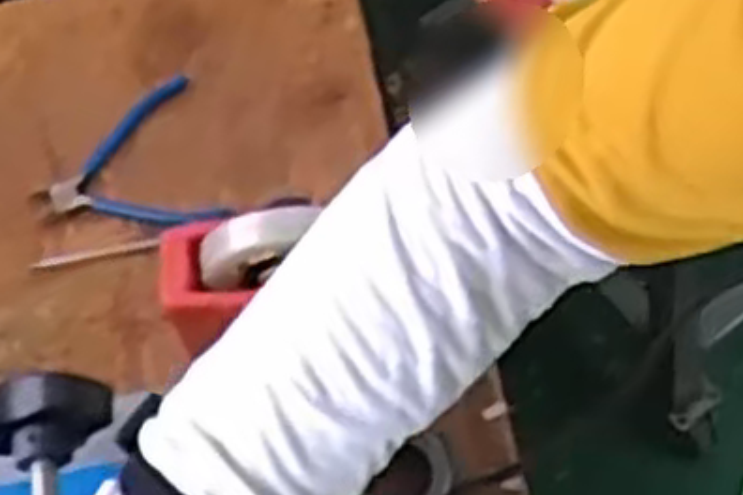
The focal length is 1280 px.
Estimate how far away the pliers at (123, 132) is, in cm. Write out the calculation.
Edges: (36, 196), (232, 213)
Real span parallel to the image plane ≈ 15.2 cm
Span in pixels = √((232 − 36)² + (213 − 196)²) = 197 px
Distance = focal length × real span / span in pixels = 1280 × 15.2 / 197 = 98.8 cm
